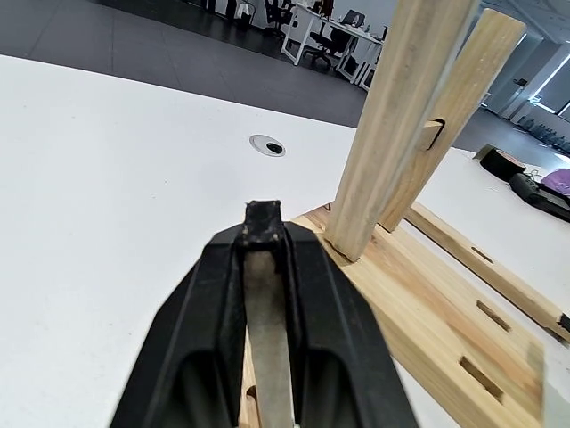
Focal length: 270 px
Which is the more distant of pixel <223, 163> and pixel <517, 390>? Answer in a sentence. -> The more distant is pixel <223, 163>.
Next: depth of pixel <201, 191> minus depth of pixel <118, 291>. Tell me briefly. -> Estimated 4.2 inches.
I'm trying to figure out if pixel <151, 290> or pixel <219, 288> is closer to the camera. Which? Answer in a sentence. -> It looks like pixel <219, 288> is nearer.
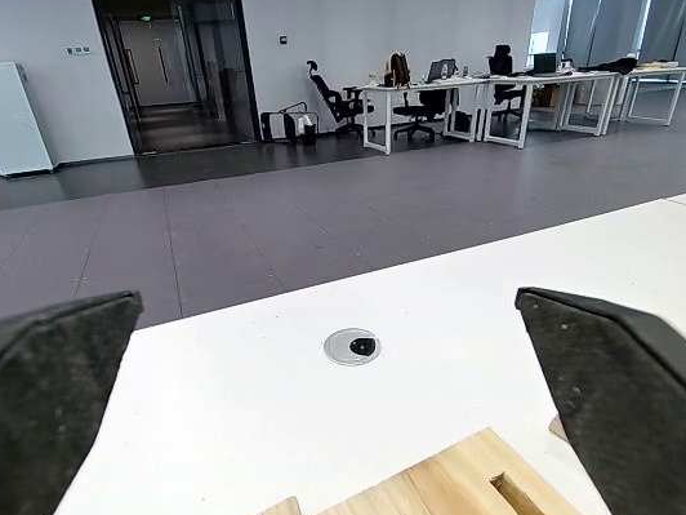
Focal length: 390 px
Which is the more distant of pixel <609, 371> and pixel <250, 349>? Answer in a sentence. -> The more distant is pixel <250, 349>.
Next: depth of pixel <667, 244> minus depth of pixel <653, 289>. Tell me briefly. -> Estimated 5.0 inches.
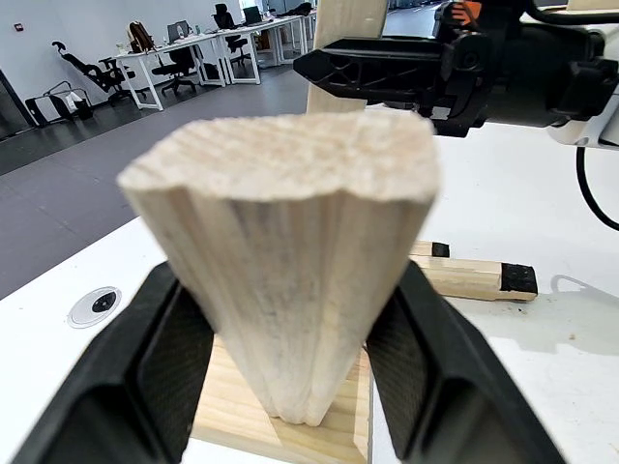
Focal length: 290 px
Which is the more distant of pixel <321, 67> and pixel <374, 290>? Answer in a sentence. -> The more distant is pixel <321, 67>.
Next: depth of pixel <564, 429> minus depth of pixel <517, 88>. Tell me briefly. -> Estimated 1.5 inches.
